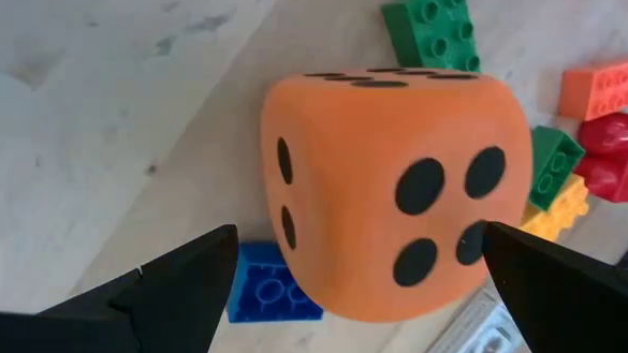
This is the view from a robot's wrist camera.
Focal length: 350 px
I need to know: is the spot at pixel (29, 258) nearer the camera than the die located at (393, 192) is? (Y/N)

N.

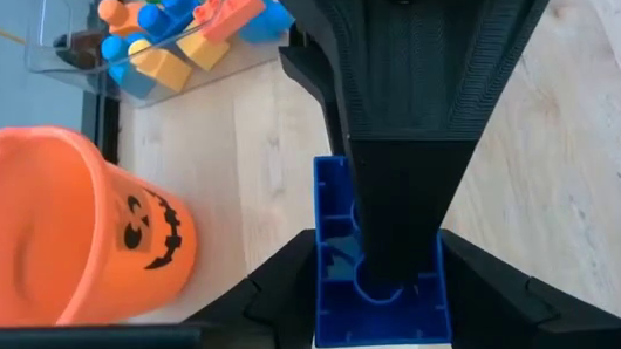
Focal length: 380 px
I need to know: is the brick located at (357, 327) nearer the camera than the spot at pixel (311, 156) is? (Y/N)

Y.

